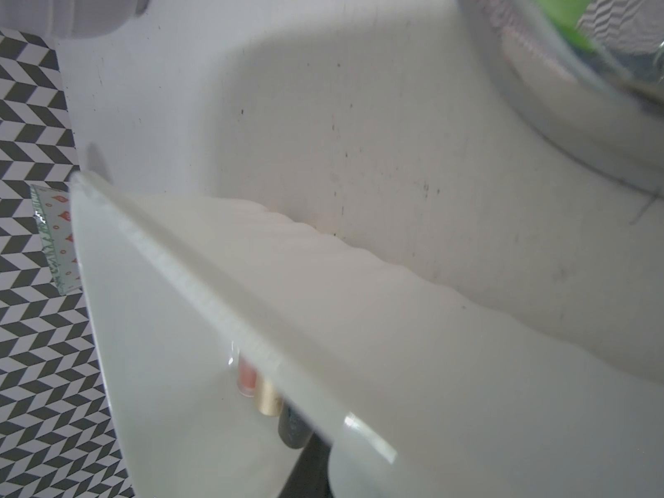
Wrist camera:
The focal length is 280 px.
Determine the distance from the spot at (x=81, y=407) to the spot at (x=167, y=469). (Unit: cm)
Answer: 54
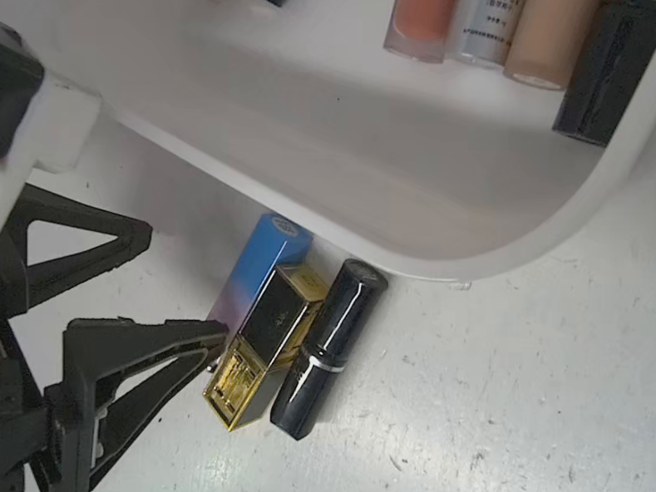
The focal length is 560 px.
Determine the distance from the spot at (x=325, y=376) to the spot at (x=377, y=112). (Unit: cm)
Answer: 10
